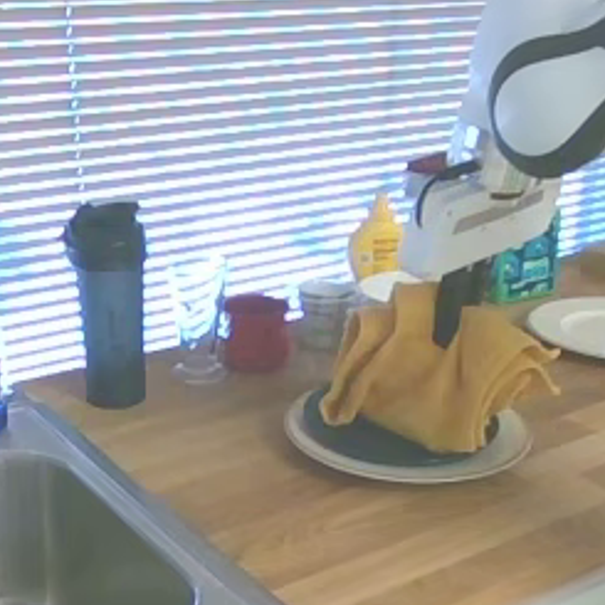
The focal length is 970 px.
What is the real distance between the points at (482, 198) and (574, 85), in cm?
18.4
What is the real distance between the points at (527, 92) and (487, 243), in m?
0.218
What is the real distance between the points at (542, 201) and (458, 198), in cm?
14.4
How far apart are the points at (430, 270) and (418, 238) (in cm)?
3.1
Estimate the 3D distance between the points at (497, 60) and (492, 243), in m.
0.171
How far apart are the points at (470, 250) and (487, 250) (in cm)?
3.0
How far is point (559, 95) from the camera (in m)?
0.682
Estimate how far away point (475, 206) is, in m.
0.854
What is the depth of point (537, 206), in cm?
92.4
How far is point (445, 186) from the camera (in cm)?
83.6
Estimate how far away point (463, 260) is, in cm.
88.7
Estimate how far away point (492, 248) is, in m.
0.909
